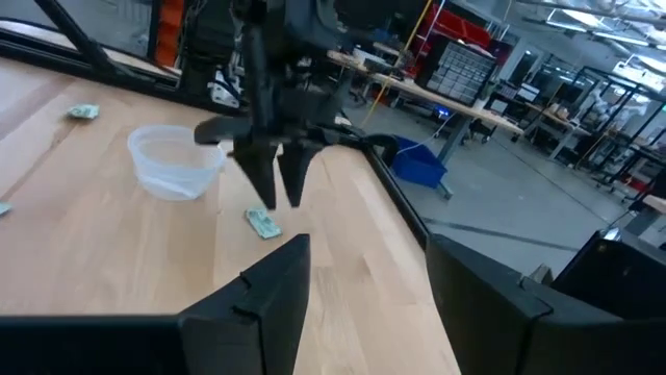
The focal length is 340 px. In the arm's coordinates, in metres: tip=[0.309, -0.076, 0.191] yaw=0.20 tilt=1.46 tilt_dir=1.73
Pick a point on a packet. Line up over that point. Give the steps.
Packet: pixel (263, 223)
Where the gripper would land: below the picture
Gap right in the picture ≈ -0.037 m
Gap up in the picture ≈ 0.268 m
Picture right, in the arm's axes = (cos(yaw), sin(yaw)) = (cos(0.20), sin(0.20)) = (0.980, 0.199)
Picture up, in the arm's axes = (-sin(yaw), cos(yaw)) = (-0.199, 0.980)
Move = gap right · picture right + gap up · picture up = -0.037 · (0.980, 0.199) + 0.268 · (-0.199, 0.980) = (-0.090, 0.255) m
Target = tip + move = (0.309, -0.076) + (-0.090, 0.255) = (0.219, 0.179) m
Length of the move = √((-0.090)² + 0.255²) = 0.270 m
Lined up before moving (within 0.02 m)? 0.270 ≥ 0.02, so no
